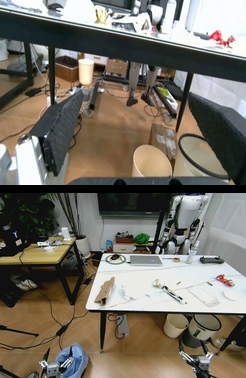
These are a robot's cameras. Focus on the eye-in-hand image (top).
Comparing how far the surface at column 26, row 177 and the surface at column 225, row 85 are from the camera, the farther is the surface at column 225, row 85.
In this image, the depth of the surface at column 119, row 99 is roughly 183 cm.
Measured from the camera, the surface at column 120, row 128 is 133 cm away.
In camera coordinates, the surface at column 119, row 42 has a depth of 26 cm.
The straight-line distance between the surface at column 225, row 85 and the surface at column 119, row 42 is 168 cm.
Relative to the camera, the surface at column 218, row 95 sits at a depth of 151 cm.
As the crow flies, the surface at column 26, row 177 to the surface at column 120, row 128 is 130 cm.
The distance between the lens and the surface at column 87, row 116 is 140 cm.
